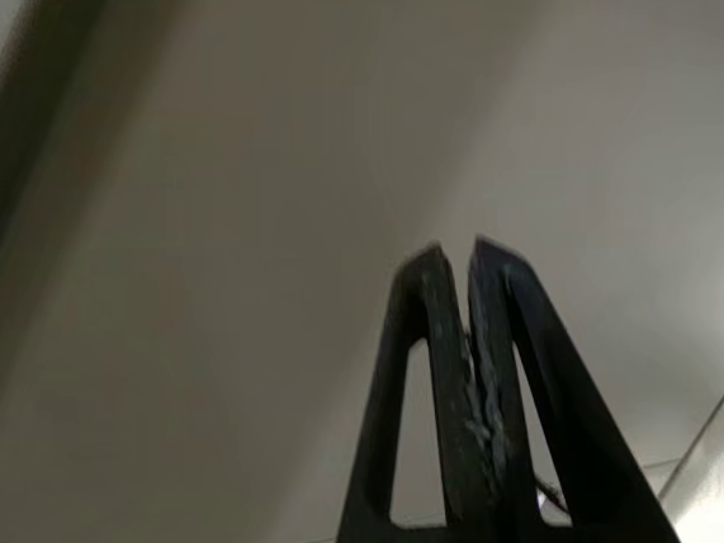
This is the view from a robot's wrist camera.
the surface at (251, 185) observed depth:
197 millimetres.
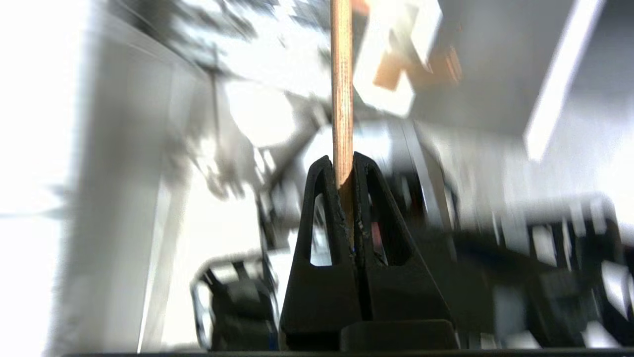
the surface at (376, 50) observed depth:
466 millimetres.
